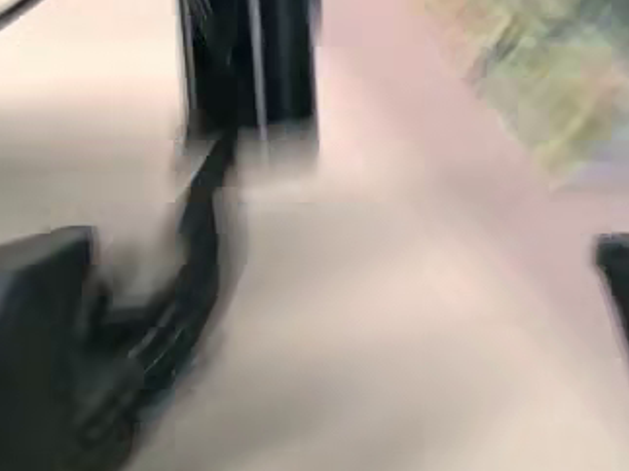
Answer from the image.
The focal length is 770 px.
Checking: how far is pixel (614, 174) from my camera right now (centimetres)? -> 49.2 cm
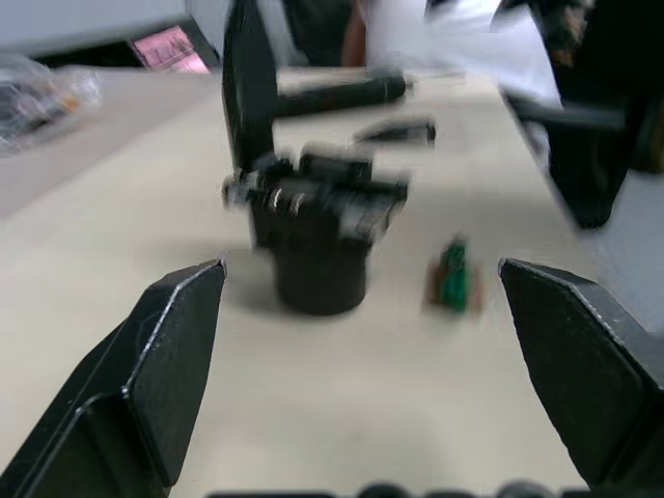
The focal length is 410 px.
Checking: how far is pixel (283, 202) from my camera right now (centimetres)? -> 16.5 cm
